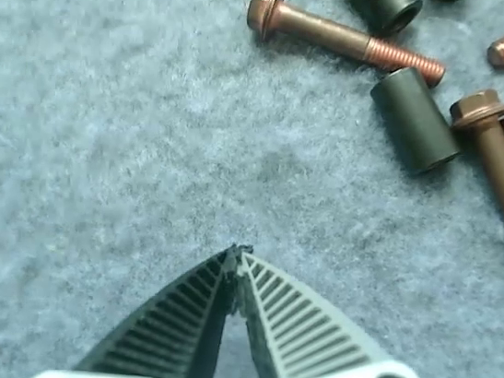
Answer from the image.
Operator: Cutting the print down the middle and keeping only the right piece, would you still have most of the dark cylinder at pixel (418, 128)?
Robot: Yes
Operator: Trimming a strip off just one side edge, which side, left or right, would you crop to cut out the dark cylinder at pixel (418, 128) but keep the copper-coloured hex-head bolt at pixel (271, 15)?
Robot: Right
